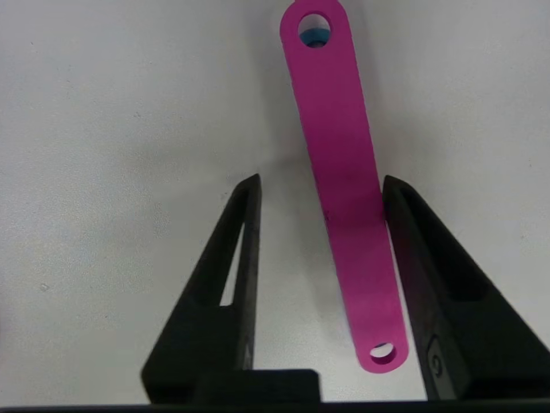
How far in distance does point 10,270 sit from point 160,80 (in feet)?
0.286

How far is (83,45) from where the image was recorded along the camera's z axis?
4.54 inches

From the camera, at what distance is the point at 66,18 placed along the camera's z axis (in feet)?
0.372

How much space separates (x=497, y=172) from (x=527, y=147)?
0.014 metres

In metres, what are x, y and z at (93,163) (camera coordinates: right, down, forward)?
(-0.060, -0.014, 0.126)

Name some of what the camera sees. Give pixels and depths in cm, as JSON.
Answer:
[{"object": "pink bar", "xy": [342, 195], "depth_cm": 11.3}]

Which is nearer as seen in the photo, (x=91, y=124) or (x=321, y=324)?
(x=91, y=124)

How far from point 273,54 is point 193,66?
0.084 ft

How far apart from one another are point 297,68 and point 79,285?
0.355ft

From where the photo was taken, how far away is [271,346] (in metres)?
0.146

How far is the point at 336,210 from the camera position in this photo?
114 millimetres

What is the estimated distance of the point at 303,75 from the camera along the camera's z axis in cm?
10.6

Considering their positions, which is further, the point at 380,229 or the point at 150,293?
the point at 150,293

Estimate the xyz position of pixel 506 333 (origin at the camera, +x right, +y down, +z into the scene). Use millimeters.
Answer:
(43, 23, 65)

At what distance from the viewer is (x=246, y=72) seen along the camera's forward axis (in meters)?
0.118

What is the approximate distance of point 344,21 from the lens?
0.102m

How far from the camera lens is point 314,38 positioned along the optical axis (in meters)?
0.111
